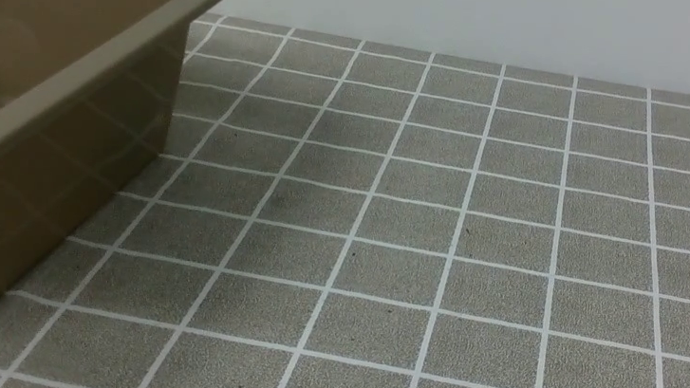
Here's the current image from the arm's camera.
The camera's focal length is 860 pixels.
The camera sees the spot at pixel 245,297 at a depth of 38 centimeters.
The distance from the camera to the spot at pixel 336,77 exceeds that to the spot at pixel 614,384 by 20 centimeters.
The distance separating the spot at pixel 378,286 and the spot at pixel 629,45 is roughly 27 centimeters.
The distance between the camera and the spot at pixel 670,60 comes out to 54 centimeters.
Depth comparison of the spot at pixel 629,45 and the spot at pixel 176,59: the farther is the spot at pixel 629,45.
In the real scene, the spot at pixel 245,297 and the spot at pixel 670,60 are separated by 33 centimeters, point to point.
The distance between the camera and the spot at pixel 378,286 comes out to 39 centimeters.
